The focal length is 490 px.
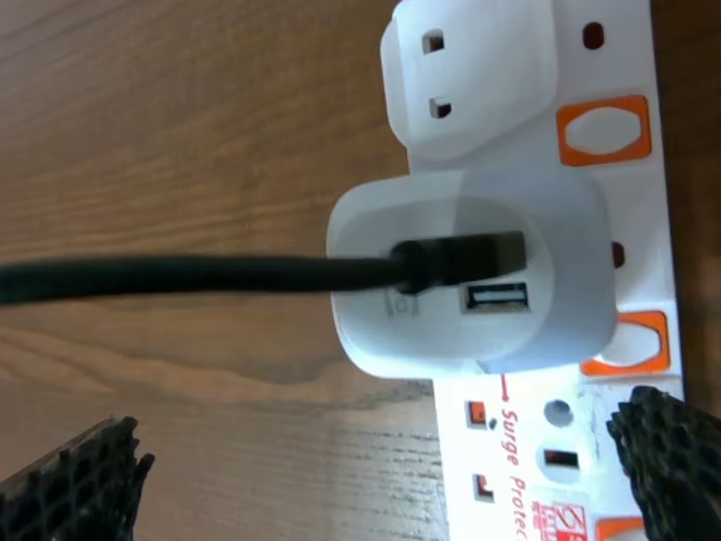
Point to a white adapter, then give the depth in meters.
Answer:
[475, 278], 0.080 meters

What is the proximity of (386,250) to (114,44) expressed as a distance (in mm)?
206

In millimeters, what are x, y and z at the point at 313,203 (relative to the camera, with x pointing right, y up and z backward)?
(-18, 26, -190)

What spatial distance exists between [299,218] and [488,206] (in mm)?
105

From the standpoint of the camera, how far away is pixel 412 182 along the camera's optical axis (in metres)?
0.115

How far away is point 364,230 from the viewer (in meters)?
0.120

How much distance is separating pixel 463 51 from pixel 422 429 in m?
0.126

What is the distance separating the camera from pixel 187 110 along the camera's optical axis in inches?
8.61

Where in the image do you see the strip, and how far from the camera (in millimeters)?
(530, 460), 137 millimeters

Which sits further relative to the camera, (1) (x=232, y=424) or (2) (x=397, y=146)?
(1) (x=232, y=424)

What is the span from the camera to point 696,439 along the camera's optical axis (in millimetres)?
74

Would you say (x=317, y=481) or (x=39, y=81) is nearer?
(x=317, y=481)

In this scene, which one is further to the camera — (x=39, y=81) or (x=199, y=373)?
(x=39, y=81)

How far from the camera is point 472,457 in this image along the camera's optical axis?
0.146 meters

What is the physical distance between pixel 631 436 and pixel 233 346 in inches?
6.59

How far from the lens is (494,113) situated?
0.424 ft

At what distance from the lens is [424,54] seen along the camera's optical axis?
138 mm

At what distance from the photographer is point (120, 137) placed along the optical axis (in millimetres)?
243

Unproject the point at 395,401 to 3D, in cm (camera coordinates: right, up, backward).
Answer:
(1.3, -4.9, -18.1)
